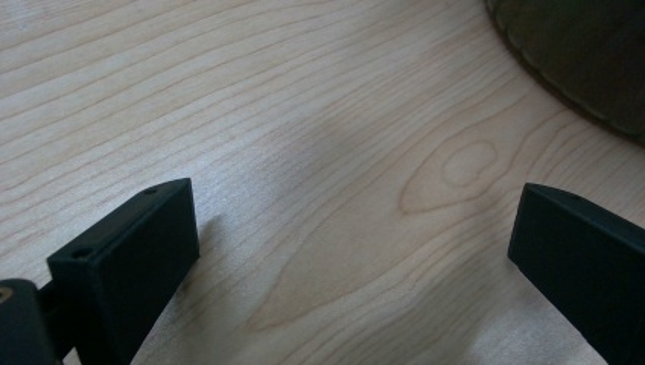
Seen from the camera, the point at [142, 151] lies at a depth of 11 cm.
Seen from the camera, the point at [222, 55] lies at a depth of 13 cm.
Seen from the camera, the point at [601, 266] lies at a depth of 6 cm.
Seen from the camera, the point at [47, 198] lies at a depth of 10 cm.
